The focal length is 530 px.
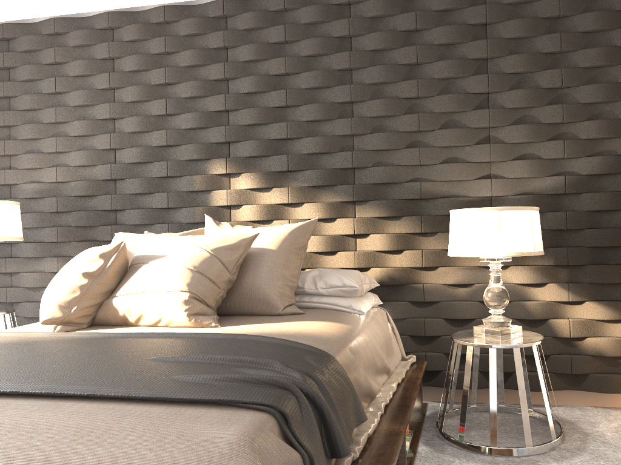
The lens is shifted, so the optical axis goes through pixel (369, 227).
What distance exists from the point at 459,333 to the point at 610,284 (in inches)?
35.9

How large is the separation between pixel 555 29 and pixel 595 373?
193 cm

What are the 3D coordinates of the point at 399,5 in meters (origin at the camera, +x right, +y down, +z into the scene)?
(0.18, -1.31, 3.15)

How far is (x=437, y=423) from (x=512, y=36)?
2.15m

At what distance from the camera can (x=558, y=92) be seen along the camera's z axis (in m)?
3.00

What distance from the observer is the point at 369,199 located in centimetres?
316

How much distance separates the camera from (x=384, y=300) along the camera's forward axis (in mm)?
3155

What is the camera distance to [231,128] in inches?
130

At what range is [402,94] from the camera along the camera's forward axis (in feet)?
10.3

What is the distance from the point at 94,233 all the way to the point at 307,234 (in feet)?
5.51

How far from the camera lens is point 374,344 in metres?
2.41

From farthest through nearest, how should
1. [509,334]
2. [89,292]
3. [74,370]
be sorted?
[509,334], [89,292], [74,370]

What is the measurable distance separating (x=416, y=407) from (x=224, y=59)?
2385 millimetres

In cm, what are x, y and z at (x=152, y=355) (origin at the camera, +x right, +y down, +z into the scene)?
(-66, 39, 163)

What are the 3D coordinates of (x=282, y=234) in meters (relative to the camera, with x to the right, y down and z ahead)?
(-0.43, 0.04, 2.65)

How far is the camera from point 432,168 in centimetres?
311

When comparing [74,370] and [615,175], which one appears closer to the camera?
[74,370]

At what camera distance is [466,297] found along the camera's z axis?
3069 mm

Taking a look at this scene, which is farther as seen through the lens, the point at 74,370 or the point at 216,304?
the point at 216,304

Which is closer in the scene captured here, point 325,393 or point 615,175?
point 325,393

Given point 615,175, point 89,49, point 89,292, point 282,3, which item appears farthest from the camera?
point 89,49

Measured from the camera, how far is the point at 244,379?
1.40 m

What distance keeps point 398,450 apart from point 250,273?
1121 millimetres
